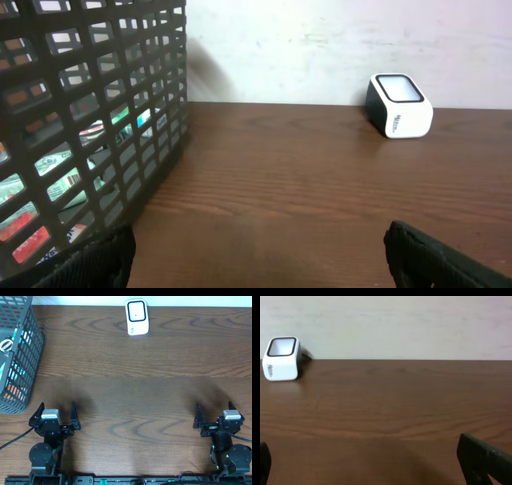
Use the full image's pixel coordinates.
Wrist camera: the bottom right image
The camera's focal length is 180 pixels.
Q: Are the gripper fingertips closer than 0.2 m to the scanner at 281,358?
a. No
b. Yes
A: a
